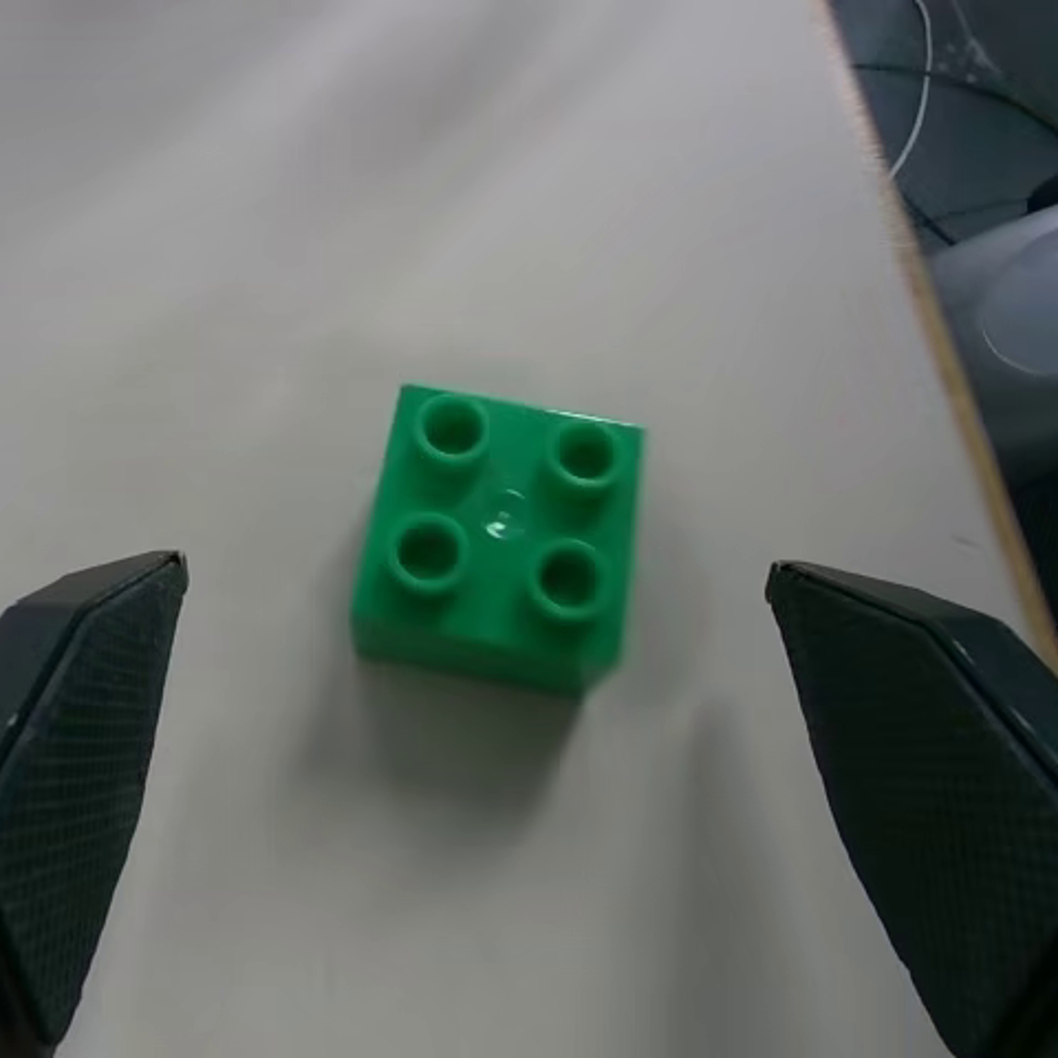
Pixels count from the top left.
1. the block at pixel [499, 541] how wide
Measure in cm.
About 3.2 cm.
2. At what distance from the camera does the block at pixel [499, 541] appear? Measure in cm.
Maybe 10.6 cm.
